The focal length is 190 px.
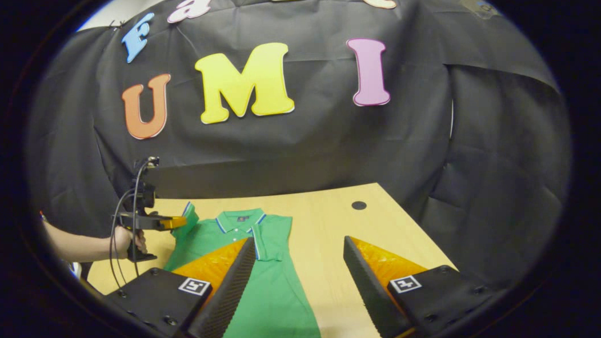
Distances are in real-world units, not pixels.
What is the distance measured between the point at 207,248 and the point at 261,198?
1.090ft

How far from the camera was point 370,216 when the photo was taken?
560 millimetres

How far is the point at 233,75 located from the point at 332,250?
2.349 ft

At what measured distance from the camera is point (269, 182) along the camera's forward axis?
0.72 m

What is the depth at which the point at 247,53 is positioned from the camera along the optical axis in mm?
519

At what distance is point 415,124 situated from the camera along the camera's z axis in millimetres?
649

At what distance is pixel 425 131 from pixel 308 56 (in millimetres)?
606

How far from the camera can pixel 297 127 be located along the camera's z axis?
0.63 meters

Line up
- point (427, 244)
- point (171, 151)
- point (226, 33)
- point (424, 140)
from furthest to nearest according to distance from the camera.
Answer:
1. point (424, 140)
2. point (171, 151)
3. point (226, 33)
4. point (427, 244)

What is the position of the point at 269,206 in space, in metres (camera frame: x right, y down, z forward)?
(-0.116, 0.162, 0.665)

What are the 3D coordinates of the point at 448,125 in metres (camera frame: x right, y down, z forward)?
(0.728, -0.229, 0.653)

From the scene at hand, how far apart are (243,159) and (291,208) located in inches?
10.68

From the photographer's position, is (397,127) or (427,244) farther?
(397,127)

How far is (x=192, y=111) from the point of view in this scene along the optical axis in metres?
0.58

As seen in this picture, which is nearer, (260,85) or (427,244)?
(427,244)

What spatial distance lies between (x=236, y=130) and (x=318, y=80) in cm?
35.7

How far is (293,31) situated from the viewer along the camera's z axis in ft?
1.62

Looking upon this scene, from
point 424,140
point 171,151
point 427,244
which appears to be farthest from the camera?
point 424,140

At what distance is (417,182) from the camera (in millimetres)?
766

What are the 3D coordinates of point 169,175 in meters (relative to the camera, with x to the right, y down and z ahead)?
(-0.573, 0.039, 0.656)

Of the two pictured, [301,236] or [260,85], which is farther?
[260,85]

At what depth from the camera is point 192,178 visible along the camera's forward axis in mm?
676

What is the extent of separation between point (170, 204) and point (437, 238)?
4.367 ft
